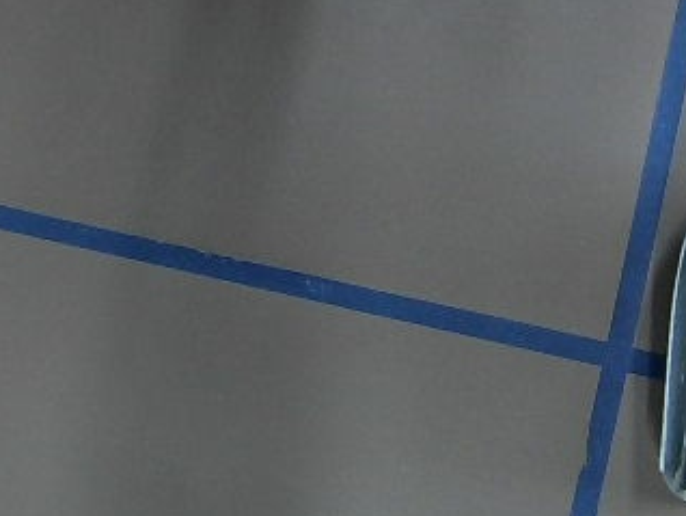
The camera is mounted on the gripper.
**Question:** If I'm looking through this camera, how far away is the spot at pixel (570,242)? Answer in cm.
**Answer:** Approximately 40.6 centimetres.

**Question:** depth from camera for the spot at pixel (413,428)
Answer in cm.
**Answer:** Approximately 40.5 centimetres.

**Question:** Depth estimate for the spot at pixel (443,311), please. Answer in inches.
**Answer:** Approximately 16.0 inches.

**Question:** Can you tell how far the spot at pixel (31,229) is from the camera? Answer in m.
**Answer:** Approximately 0.407 metres.

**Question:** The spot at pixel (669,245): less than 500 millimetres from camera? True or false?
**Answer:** True.

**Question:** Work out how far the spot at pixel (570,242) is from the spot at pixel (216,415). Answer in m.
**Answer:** Approximately 0.158 metres.

